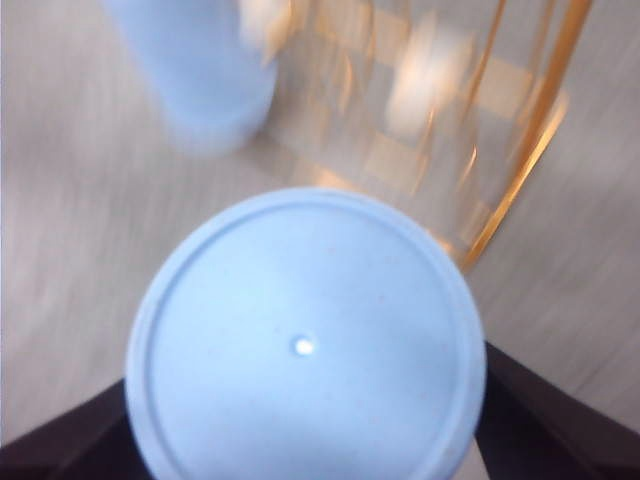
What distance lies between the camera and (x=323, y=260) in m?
0.084

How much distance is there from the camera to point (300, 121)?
36.3 cm

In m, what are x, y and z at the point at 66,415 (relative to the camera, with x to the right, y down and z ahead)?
(-0.045, 0.031, 0.078)

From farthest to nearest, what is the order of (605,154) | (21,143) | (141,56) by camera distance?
(21,143) → (605,154) → (141,56)

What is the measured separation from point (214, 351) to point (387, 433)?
3.2cm

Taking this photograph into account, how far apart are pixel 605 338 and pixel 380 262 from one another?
245 mm

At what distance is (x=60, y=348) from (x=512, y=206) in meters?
0.336

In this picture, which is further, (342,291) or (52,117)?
(52,117)

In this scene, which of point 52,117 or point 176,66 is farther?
point 52,117

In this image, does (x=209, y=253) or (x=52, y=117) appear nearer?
(x=209, y=253)

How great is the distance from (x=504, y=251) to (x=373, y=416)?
9.74 inches

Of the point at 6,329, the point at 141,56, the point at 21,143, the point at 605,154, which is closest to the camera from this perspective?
the point at 141,56

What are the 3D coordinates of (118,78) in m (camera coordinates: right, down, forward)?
(-0.193, -0.147, 0.418)

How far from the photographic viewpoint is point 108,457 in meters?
0.072

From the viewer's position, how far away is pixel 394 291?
0.269ft

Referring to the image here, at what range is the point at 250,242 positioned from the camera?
87 millimetres

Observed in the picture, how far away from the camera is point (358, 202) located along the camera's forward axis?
0.088 metres

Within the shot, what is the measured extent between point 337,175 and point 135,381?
0.905 feet

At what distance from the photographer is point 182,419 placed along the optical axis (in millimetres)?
75

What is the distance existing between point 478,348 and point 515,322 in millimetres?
222

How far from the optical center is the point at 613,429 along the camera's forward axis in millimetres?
75

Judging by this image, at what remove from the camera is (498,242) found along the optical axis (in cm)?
29.9

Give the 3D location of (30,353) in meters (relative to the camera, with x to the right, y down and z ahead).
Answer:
(-0.220, 0.085, 0.335)
